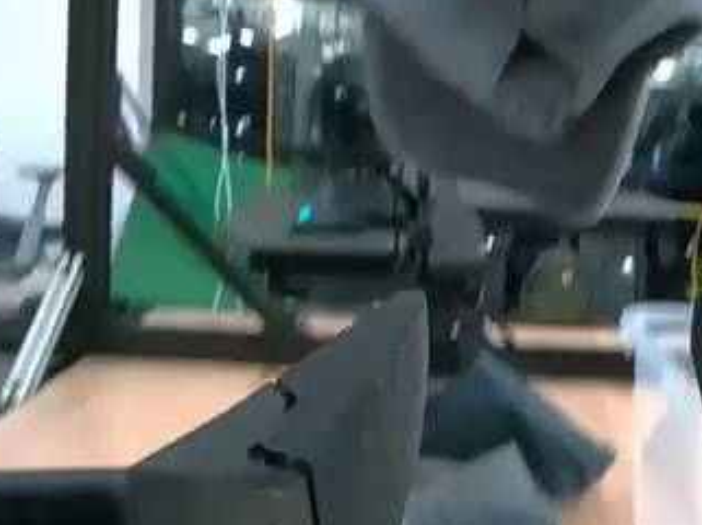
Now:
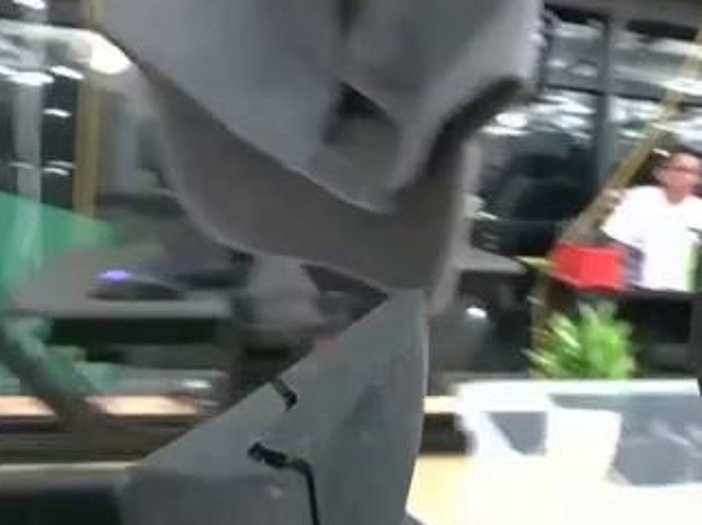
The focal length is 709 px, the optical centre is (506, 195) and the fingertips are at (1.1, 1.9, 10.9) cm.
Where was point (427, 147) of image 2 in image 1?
[601, 85]
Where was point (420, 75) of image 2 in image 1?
[599, 25]
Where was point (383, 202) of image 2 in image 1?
[555, 135]
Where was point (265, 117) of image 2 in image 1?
[458, 60]
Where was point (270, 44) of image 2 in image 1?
out of view
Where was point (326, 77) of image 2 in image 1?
[514, 26]
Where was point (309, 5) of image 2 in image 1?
out of view
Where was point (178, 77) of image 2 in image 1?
[395, 24]
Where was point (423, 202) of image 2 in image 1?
[589, 136]
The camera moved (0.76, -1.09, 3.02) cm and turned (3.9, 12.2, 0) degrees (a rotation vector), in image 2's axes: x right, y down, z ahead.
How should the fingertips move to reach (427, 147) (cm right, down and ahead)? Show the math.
Match in image 1: (601, 85)
Lens distortion: small
Corrected for the turn = (601, 85) rotated by (-3.9, -12.2, 0) degrees = (449, 135)
Disparity in x = 449 - 427 = 22 px
Pixels from centre = 449 - 506 = -57 px
Depth = (focal length * move right - pixels from centre * move ahead) / disparity = (709 * 0.76 - (-57) * 3.02) / 22 = (538.84 - (-172.14)) / 22 = 710.98 / 22 = 32.3 cm
Right of the camera = (x - centre x) * depth / focal length = (427 - 506) * 32.3 / 709 = -3.6 cm
Down from the camera = (y - centre y) * depth / focal length = (147 - 195) * 32.3 / 709 = -2.2 cm
From the fingertips = (right, down, depth) - fingertips = (-3.6, -2.2, 32.3) - (1.1, 1.9, 10.9) = (-4.7, -4.1, 21.4) cm
Between the fingers? no
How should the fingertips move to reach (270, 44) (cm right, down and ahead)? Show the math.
Match in image 1: out of view, so can't triangulate
Estimated depth ~ 32.4 cm
Right of the camera = (x - centre x) * depth / focal length = (270 - 506) * 32.4 / 709 = -10.8 cm
Down from the camera = (y - centre y) * depth / focal length = (44 - 195) * 32.4 / 709 = -6.9 cm
From the fingertips = (right, down, depth) - fingertips = (-10.8, -6.9, 32.4) - (1.1, 1.9, 10.9) = (-11.9, -8.8, 21.5) cm
Between the fingers? no
